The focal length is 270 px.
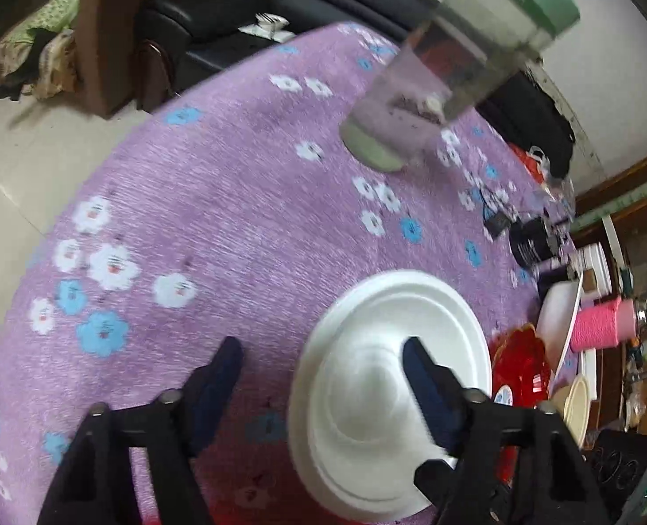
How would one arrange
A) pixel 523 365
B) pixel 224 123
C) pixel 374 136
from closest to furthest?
pixel 224 123 < pixel 374 136 < pixel 523 365

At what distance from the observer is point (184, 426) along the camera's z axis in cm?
6.0

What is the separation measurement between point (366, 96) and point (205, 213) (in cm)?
14.2

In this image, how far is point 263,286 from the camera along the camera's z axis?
14.3 cm

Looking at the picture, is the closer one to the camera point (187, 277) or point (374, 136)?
point (187, 277)

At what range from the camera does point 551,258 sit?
0.834ft

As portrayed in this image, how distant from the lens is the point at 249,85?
180 mm

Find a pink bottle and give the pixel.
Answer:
(602, 324)

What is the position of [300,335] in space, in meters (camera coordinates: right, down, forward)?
(-0.012, 0.040, 0.144)

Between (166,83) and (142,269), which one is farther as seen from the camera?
(166,83)

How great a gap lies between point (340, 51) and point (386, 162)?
0.19 meters

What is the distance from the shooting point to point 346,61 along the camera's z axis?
0.25 metres

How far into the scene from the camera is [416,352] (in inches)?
3.83

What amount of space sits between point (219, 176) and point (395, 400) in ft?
0.56

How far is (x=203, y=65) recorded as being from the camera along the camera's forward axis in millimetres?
660

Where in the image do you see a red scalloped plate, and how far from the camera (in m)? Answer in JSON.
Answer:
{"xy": [518, 369], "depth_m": 0.213}

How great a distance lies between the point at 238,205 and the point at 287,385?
104 mm

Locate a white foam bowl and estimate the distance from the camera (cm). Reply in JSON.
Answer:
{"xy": [381, 360], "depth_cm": 15.2}

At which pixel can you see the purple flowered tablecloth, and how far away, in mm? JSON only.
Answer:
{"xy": [199, 170], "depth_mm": 142}

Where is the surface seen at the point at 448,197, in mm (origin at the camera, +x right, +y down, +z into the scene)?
(126, -66, 249)

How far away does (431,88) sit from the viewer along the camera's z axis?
137 mm

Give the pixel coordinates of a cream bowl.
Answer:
(575, 408)
